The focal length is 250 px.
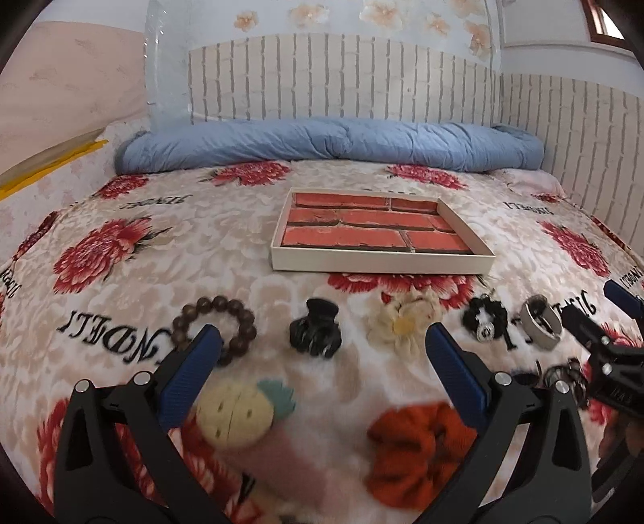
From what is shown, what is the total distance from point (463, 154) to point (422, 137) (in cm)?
18.5

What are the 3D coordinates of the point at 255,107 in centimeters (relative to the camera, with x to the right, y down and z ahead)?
(-34.6, -77.6, 109.3)

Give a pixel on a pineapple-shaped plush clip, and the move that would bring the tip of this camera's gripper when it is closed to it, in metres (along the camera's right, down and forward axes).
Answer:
(242, 415), offset (-0.052, 0.069, 0.001)

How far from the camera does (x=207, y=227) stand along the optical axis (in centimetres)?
42.2

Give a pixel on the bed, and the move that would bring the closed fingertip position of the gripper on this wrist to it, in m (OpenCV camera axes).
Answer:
[226, 242], offset (-0.154, -0.058, 0.249)

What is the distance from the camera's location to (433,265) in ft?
1.03

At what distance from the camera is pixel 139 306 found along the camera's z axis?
251mm

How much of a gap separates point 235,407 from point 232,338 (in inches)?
3.55

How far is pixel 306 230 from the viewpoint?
1.356ft

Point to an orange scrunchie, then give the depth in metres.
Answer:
(419, 456), 0.111 metres

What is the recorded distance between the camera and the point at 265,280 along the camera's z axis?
31.0 cm

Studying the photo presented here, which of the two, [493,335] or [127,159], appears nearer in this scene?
[493,335]

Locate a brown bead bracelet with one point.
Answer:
(247, 333)

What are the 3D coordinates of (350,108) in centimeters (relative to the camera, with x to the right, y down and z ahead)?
(15.0, -77.3, 112.9)

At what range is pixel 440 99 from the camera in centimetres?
108.5

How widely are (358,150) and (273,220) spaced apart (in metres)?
0.55

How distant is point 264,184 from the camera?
63.5cm

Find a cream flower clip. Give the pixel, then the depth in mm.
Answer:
[403,321], 229 mm

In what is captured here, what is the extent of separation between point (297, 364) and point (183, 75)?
1.47 m

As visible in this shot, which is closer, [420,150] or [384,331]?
[384,331]

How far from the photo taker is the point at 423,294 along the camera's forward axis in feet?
0.82

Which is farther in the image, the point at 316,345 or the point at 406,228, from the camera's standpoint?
the point at 406,228

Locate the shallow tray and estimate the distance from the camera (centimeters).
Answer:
(380,264), 31.6 centimeters
